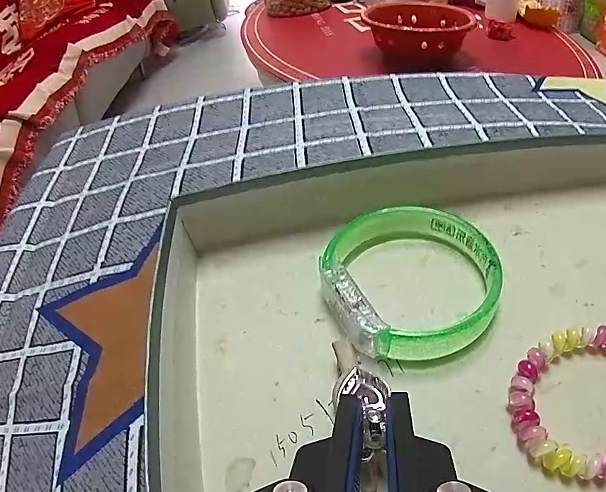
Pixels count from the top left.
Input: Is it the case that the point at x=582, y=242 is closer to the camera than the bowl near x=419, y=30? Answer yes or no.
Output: Yes
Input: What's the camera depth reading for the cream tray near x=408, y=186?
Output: About 20.4 cm
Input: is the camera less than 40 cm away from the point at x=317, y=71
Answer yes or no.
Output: No
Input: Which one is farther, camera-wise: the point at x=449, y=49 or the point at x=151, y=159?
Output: The point at x=449, y=49
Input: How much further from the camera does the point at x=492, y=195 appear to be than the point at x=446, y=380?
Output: About 6.3 cm
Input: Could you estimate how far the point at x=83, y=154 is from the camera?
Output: About 32.6 cm
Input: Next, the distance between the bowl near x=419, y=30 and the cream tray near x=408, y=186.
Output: About 46.3 cm
